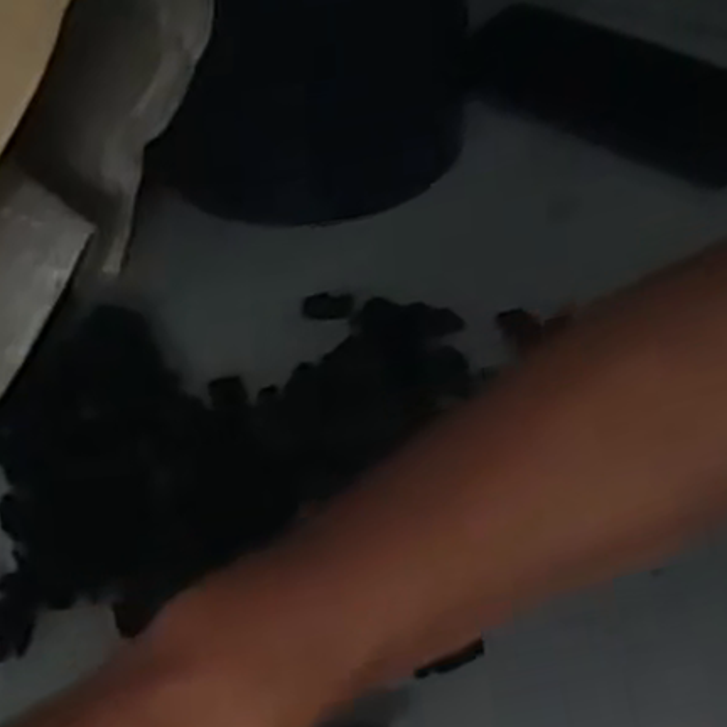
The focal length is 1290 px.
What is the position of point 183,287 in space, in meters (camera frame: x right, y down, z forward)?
(-0.075, -0.031, 0.538)

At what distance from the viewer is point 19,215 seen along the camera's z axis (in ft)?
1.557

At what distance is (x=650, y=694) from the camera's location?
38.9 centimetres

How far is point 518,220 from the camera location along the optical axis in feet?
1.872

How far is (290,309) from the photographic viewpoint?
20.78 inches

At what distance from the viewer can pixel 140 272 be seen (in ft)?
1.779

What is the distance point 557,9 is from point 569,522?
43.9cm

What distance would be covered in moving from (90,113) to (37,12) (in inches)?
4.56

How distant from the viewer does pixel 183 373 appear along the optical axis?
50.0 cm

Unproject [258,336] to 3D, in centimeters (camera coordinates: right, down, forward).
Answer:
(-4.2, -1.0, 51.7)

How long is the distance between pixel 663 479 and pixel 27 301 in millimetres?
256

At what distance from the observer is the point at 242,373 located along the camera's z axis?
50.3cm

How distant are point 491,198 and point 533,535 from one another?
283mm

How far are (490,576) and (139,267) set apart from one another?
281 mm

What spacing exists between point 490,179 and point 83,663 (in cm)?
28.5

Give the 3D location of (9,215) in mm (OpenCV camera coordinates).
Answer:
(-131, -55, 475)

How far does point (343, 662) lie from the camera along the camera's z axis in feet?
0.965

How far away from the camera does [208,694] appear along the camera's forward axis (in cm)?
28.6
